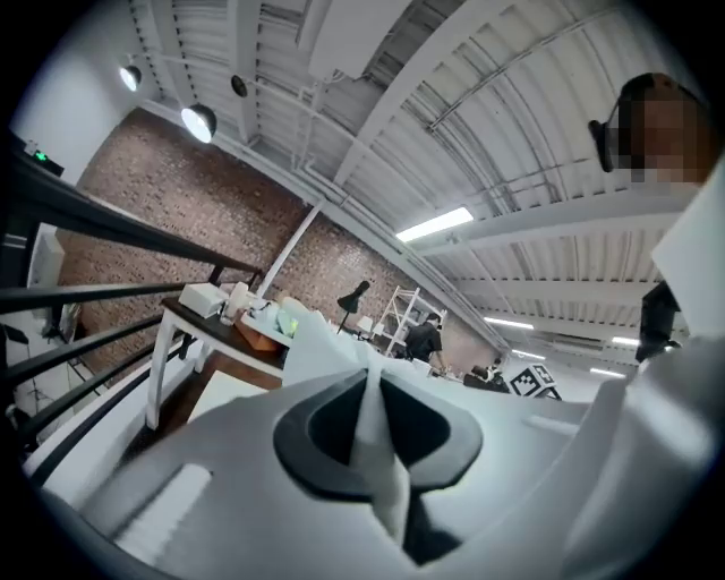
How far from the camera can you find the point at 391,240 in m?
3.05

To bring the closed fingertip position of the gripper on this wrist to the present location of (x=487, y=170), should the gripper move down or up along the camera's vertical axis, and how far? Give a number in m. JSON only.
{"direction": "up", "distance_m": 1.288}

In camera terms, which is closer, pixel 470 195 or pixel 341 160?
pixel 470 195

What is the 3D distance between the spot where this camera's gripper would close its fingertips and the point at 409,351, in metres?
2.09

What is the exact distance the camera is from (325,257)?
113.67 inches

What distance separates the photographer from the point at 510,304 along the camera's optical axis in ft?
11.43

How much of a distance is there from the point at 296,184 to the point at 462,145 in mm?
2537

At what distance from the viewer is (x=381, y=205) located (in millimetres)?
2901

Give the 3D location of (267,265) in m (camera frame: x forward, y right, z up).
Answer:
(2.488, -1.573, 0.318)

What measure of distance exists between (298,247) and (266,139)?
2.19m

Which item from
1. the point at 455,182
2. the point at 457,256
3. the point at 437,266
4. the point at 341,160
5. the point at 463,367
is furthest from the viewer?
the point at 463,367

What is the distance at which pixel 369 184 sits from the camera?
2.53 metres

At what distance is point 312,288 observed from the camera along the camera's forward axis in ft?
9.15

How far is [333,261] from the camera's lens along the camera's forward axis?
295.1cm

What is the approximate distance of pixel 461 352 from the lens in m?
4.47

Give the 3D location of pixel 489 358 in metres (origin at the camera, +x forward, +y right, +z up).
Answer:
(5.178, 4.445, -2.650)

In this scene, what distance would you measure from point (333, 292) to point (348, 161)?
2.04m

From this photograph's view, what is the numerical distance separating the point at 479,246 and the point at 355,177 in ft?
7.15

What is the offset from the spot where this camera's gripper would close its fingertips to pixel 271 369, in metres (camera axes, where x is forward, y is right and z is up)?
(0.485, -0.392, -0.285)

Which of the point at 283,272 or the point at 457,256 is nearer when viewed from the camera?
the point at 283,272

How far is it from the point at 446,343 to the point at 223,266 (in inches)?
187.06

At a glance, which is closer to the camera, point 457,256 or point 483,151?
point 483,151

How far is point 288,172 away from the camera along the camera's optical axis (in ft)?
7.96

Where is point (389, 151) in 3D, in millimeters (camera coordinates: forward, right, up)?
(1816, 272, 1685)

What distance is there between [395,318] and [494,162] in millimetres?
2972

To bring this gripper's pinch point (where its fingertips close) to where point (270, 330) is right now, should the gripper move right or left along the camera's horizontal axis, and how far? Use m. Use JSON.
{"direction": "left", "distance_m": 0.380}

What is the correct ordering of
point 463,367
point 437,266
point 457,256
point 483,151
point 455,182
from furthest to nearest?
point 463,367
point 437,266
point 457,256
point 455,182
point 483,151
